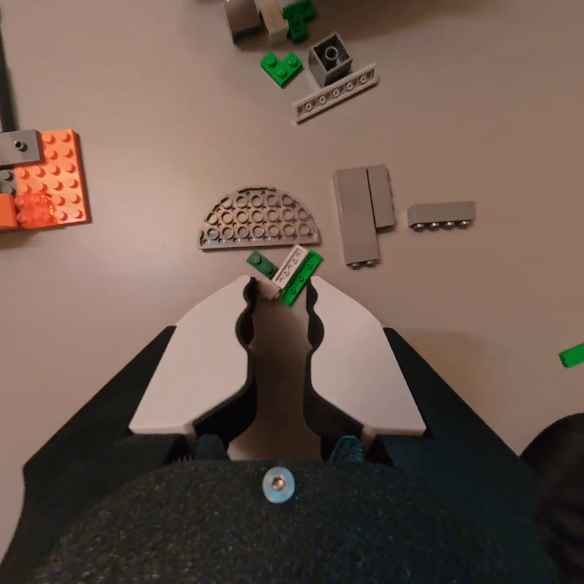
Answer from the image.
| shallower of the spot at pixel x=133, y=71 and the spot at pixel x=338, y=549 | The spot at pixel x=338, y=549 |
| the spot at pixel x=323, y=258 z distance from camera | 149 mm |
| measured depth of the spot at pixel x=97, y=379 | 141 mm |
